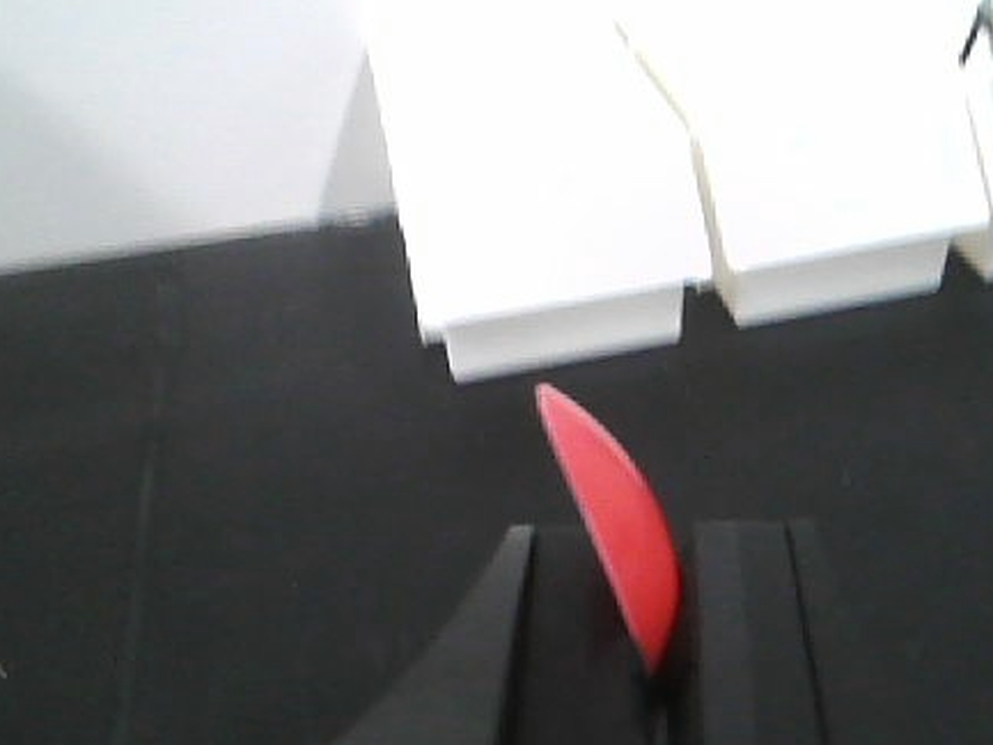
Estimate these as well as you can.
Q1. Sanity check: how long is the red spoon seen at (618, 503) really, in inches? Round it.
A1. 1 in

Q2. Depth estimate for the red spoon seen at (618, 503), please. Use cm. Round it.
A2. 11 cm

